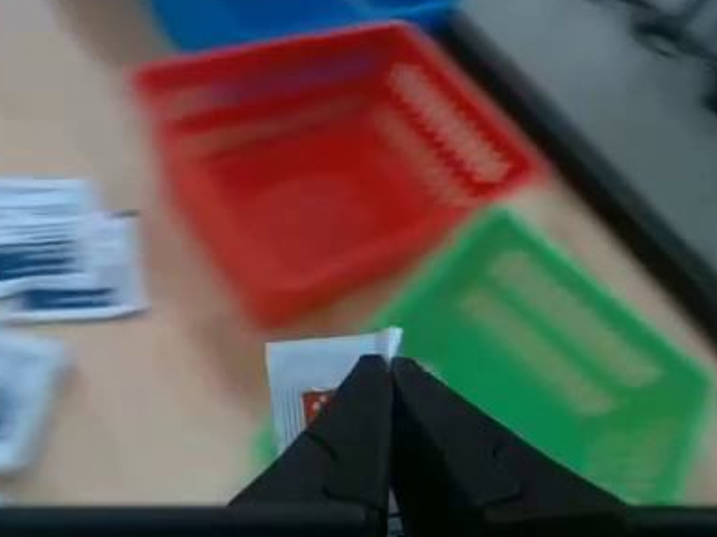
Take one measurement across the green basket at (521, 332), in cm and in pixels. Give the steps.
Actual span ≈ 11.5 cm
Edges: (430, 263), (688, 470)
Span in pixels = √((688 - 430)² + (470 - 263)²) = 331 px
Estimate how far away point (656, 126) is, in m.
2.234
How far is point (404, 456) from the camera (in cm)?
8.7
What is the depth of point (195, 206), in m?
0.248
